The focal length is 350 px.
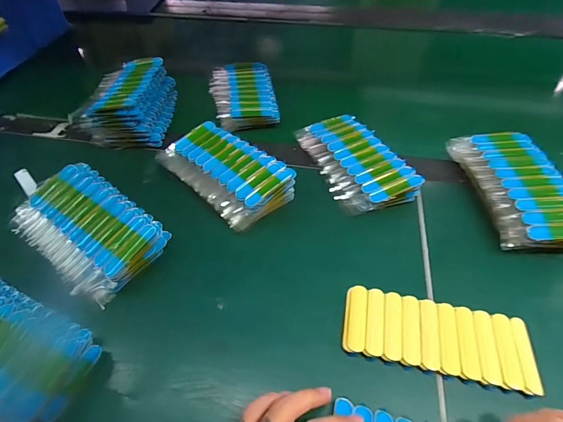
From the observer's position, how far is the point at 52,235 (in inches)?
13.58

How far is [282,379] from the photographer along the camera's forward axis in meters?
0.301

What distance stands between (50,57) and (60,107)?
0.091 metres

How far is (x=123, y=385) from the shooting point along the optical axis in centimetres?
28.8

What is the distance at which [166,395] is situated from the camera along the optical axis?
28.1 cm

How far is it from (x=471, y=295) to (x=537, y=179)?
0.495 feet

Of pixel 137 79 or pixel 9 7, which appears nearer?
pixel 137 79

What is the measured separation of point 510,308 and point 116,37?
1.207 meters

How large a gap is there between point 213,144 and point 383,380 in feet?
1.039

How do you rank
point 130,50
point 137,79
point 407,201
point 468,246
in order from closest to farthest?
point 468,246 < point 407,201 < point 137,79 < point 130,50

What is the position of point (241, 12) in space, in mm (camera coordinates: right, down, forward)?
(-90, -439, 773)

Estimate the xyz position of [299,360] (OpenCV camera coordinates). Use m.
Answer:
(0.015, 0.131, 0.311)

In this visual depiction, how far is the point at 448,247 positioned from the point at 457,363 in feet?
0.395

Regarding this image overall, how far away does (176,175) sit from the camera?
430mm

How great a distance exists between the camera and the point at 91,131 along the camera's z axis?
0.462 m

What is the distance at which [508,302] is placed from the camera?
0.348m

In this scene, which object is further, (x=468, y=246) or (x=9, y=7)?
(x=9, y=7)

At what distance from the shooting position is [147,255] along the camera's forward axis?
34.7 cm

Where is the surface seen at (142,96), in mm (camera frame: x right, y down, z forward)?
(-191, -157, 470)

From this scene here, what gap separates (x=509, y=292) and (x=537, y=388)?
0.293 feet

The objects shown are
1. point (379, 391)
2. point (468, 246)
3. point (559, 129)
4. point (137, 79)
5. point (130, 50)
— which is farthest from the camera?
point (559, 129)

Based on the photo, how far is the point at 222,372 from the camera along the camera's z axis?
300 mm

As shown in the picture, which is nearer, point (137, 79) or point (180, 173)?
point (180, 173)
